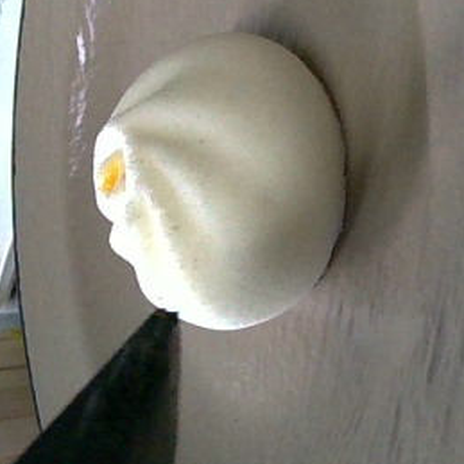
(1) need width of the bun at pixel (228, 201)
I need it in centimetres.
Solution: 4.5
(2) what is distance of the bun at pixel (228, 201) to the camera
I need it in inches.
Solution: 4.8
